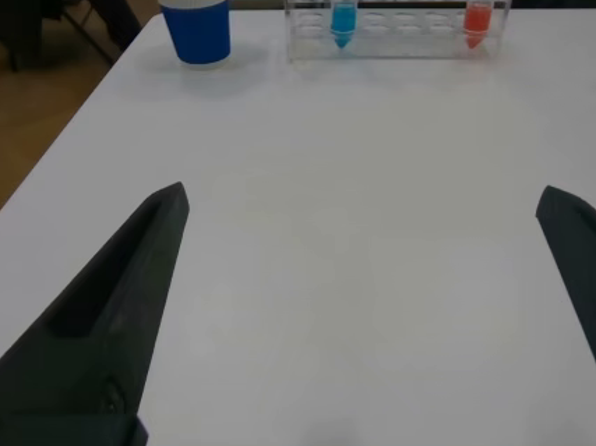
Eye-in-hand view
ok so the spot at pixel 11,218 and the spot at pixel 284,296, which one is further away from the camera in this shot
the spot at pixel 11,218

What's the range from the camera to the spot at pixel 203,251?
306mm

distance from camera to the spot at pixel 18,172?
1595mm

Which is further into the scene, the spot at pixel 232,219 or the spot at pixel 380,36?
the spot at pixel 380,36

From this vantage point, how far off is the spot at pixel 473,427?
215mm

